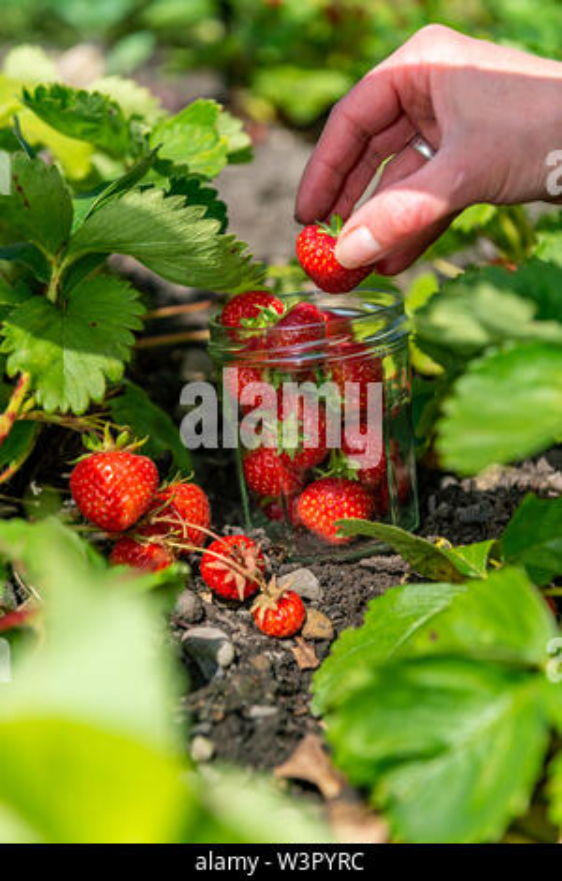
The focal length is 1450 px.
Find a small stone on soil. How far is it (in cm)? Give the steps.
Position in the image: (208, 649)
Opposite edges: (186, 632), (229, 664)
Size in pixels = √((229 - 186)² + (664 - 632)²) = 54 px
Actual size ≈ 2.1 cm
Depth = focal length · actual size / size in pixels = 1450 · 2.1 / 54 = 56.4 cm
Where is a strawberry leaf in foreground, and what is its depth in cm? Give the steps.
Position in the image: (167, 240)
Opposite edges: (88, 218), (263, 272)
Size in pixels = √((263 - 88)² + (272 - 218)²) = 183 px
Actual size ≈ 7.4 cm
Depth = focal length · actual size / size in pixels = 1450 · 7.4 / 183 = 58.6 cm
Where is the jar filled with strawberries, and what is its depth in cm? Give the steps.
Position in the image: (319, 415)
Opposite edges: (296, 295), (345, 557)
Size in pixels = √((345 - 296)² + (557 - 295)²) = 267 px
Actual size ≈ 11.8 cm
Depth = focal length · actual size / size in pixels = 1450 · 11.8 / 267 = 64.1 cm
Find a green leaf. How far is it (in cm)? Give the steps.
Position in the image: (444, 746)
Opposite edges: (328, 730), (542, 760)
Size in pixels = √((542 - 328)² + (760 - 730)²) = 216 px
Actual size ≈ 6.6 cm
Depth = focal length · actual size / size in pixels = 1450 · 6.6 / 216 = 44.3 cm
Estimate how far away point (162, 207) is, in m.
0.580
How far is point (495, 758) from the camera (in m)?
0.442
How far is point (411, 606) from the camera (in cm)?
53.0
